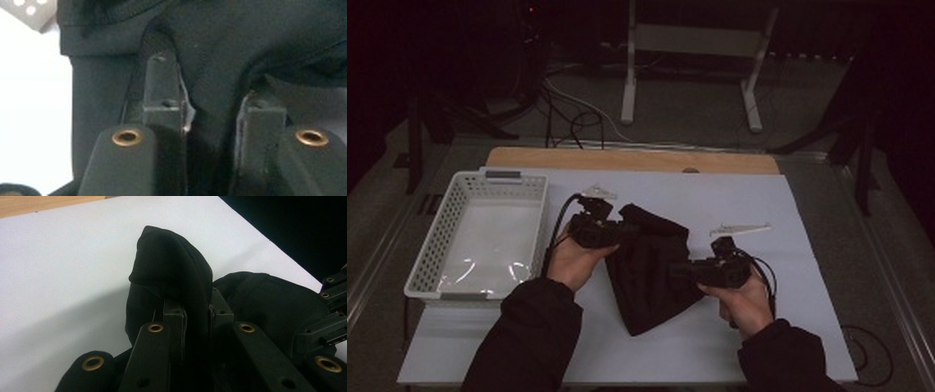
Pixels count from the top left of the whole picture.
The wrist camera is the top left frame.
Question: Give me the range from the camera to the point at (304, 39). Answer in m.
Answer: 0.084 m

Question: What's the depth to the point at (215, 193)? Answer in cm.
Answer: 8.4 cm

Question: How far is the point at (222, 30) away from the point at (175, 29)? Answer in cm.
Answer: 1.5 cm

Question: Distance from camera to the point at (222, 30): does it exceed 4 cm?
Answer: yes

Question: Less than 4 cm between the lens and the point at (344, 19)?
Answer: no

